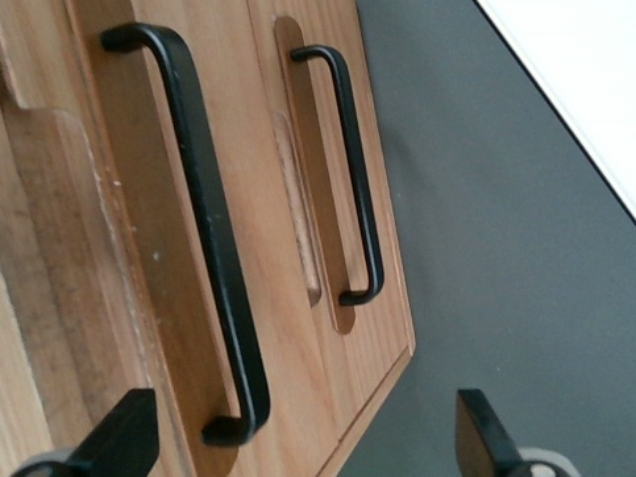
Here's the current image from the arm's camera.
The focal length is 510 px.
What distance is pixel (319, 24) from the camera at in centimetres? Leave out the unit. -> 36
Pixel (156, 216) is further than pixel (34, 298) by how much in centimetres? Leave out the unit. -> 4
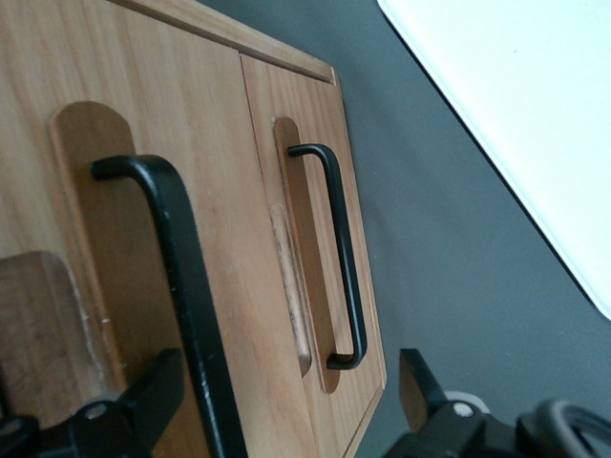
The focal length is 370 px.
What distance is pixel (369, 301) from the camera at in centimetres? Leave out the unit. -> 39
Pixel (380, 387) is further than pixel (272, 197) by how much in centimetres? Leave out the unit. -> 16
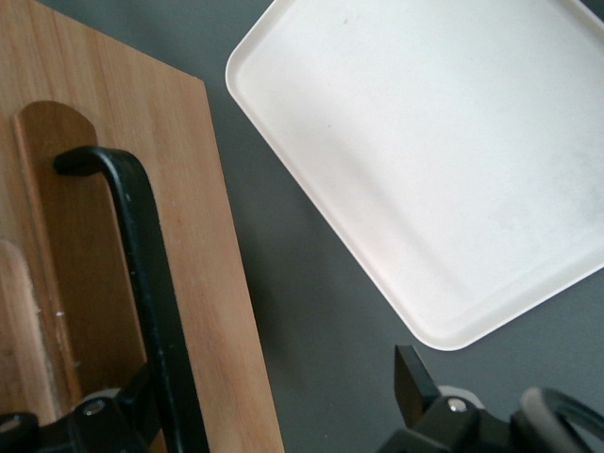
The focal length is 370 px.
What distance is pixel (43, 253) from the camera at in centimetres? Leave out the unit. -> 13
